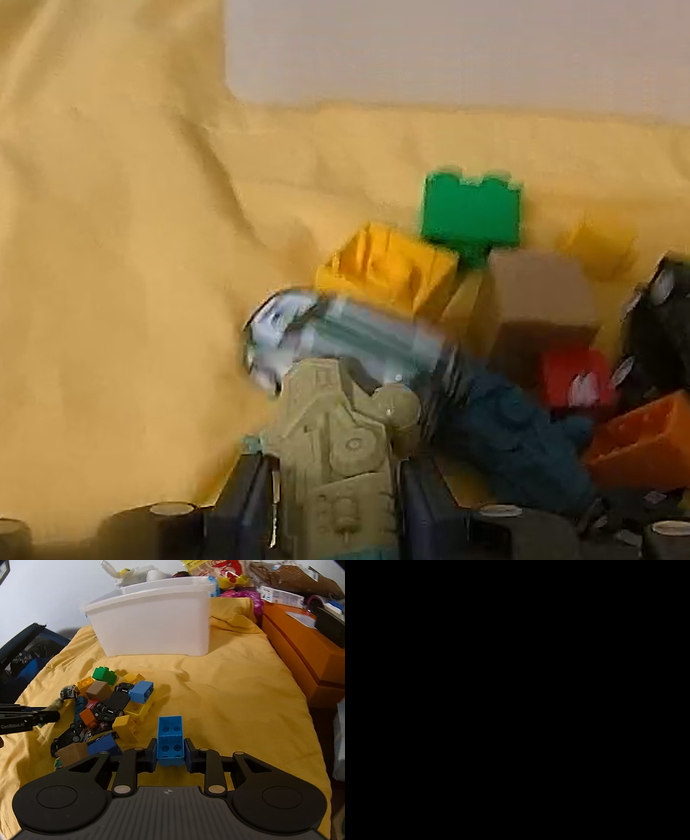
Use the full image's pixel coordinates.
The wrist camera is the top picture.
<question>Depth to the olive-green toy vehicle at <340, 478>, please.</question>
<answer>around 13.9 cm</answer>
<question>Between the spot at pixel <346, 540> and the spot at pixel <295, 260>, which is at greater depth?</question>
<answer>the spot at pixel <295, 260></answer>
<question>Tell me how far into the scene the spot at pixel <265, 165> sits, measured from the camera.</question>
<answer>around 28.1 cm</answer>
<question>Can you measure the olive-green toy vehicle at <340, 478> to the spot at pixel <295, 260>?</question>
<answer>around 11.4 cm</answer>
<question>i need the depth for the spot at pixel <493, 490></question>
<answer>around 19.3 cm</answer>
